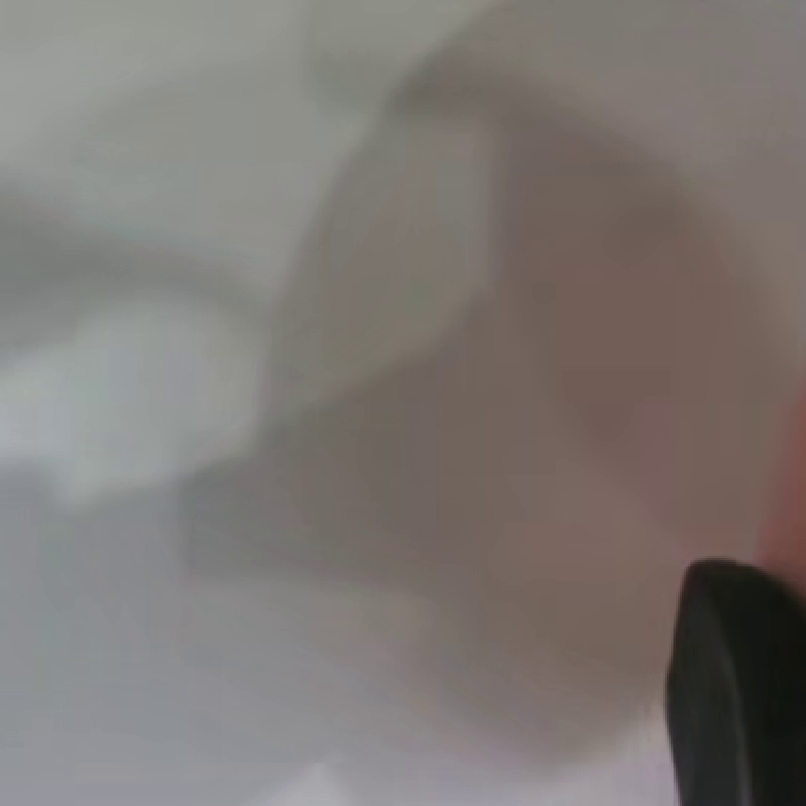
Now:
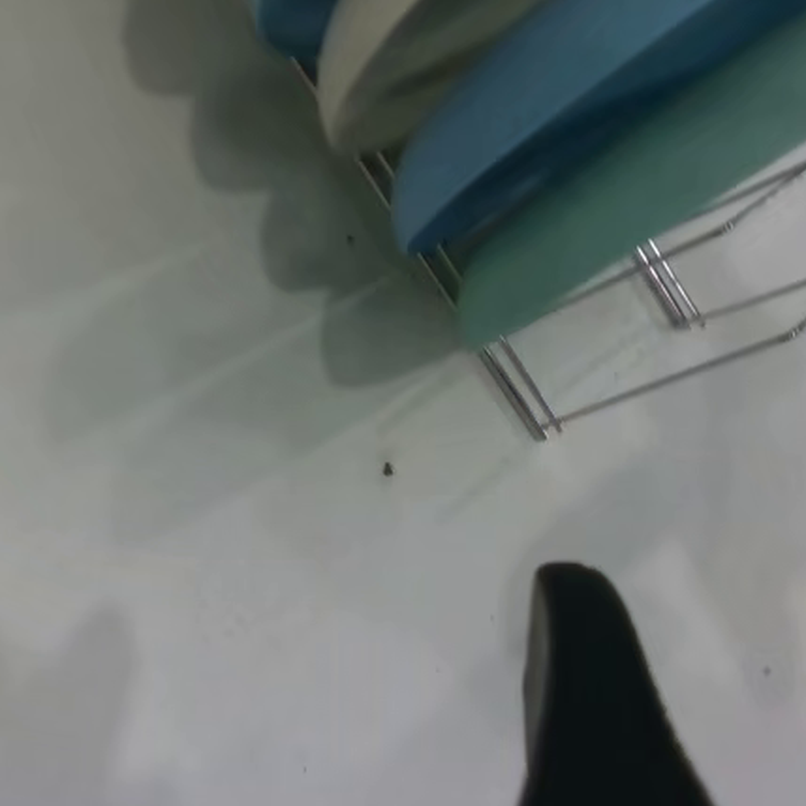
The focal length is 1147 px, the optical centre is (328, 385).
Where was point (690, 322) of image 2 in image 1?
out of view
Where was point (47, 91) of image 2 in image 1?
out of view
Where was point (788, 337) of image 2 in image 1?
out of view
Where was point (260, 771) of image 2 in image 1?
out of view
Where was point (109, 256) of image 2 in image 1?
out of view
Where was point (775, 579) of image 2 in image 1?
out of view
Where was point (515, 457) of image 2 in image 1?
out of view
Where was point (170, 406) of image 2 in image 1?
out of view
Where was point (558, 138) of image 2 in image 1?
out of view
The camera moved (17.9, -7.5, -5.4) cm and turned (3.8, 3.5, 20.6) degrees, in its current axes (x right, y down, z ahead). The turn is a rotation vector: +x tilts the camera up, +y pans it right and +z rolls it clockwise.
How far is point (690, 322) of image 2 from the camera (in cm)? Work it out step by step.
In image 1: out of view, so can't triangulate
Estimated depth ≈ 44.9 cm
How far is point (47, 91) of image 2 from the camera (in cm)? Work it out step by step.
In image 1: out of view, so can't triangulate
Estimated depth ≈ 35.5 cm
